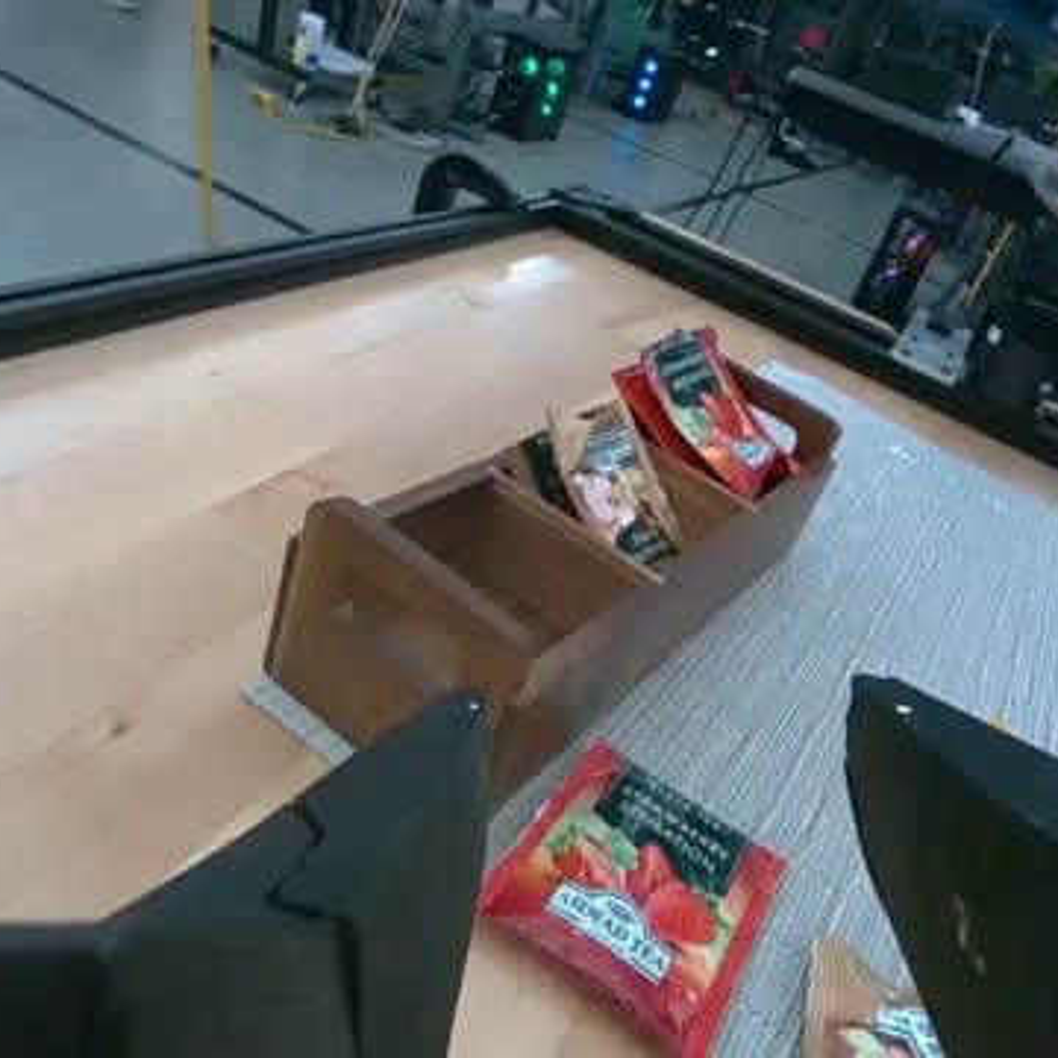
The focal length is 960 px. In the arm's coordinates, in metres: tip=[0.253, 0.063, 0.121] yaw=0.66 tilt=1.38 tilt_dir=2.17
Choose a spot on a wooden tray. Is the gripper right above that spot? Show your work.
Wooden tray: at (456, 589)
Spot straight below the gripper: below the picture
Error right in the picture ≈ -0.017 m
Error up in the picture ≈ 0.116 m
Picture right, in the arm's axes = (cos(yaw), sin(yaw)) = (cos(0.66), sin(0.66)) = (0.790, 0.613)
Picture up, in the arm's axes = (-sin(yaw), cos(yaw)) = (-0.613, 0.790)
Move = error right × picture right + error up × picture up = -0.017 × (0.790, 0.613) + 0.116 × (-0.613, 0.790) = (-0.085, 0.081) m
Goal = tip + move = (0.253, 0.063) + (-0.085, 0.081) = (0.168, 0.144) m
Distance to move = √((-0.085)² + 0.081²) = 0.117 m
Lined up (within 0.02 m)? 0.117 ≥ 0.02, so no
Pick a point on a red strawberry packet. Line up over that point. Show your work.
Red strawberry packet: at (633, 886)
Spot straight below the gripper: below the picture
Error right in the picture ≈ 0.049 m
Error up in the picture ≈ 0.083 m
Picture right, in the arm's axes = (cos(yaw), sin(yaw)) = (cos(0.66), sin(0.66)) = (0.790, 0.613)
Picture up, in the arm's axes = (-sin(yaw), cos(yaw)) = (-0.613, 0.790)
Move = error right × picture right + error up × picture up = 0.049 × (0.790, 0.613) + 0.083 × (-0.613, 0.790) = (-0.012, 0.096) m
Goal = tip + move = (0.253, 0.063) + (-0.012, 0.096) = (0.241, 0.159) m
Distance to move = √((-0.012)² + 0.096²) = 0.097 m
Lined up before the move (within 0.02 m)? 0.097 ≥ 0.02, so no
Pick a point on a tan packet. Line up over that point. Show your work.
Tan packet: at (612, 486)
Spot straight below the gripper: below the picture
Error right in the picture ≈ 0.030 m
Error up in the picture ≈ 0.210 m
Picture right, in the arm's axes = (cos(yaw), sin(yaw)) = (cos(0.66), sin(0.66)) = (0.790, 0.613)
Picture up, in the arm's axes = (-sin(yaw), cos(yaw)) = (-0.613, 0.790)
Move = error right × picture right + error up × picture up = 0.030 × (0.790, 0.613) + 0.210 × (-0.613, 0.790) = (-0.105, 0.184) m
Goal = tip + move = (0.253, 0.063) + (-0.105, 0.184) = (0.148, 0.247) m
Distance to move = √((-0.105)² + 0.184²) = 0.212 m
Lined up before the move (within 0.02 m)? 0.212 ≥ 0.02, so no
